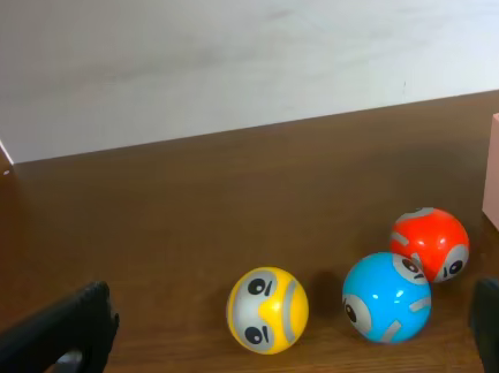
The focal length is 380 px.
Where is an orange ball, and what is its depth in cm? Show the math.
Pixel: (429, 238)
Endpoints: (400, 216), (464, 266)
Size in pixels = sqrt((464 - 400)^2 + (266 - 216)^2) = 81 px
True size: about 5.9 cm
Depth = focal length * true size / size in pixels = 380 * 5.9 / 81 = 27.7 cm
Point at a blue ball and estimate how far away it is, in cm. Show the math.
Pixel: (385, 297)
Endpoints: (386, 252), (386, 342)
Size in pixels = 342 - 252 = 90 px
True size: about 5.7 cm
Depth = focal length * true size / size in pixels = 380 * 5.7 / 90 = 24.1 cm
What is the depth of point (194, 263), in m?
0.365
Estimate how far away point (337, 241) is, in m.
0.359
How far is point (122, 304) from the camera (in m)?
0.333
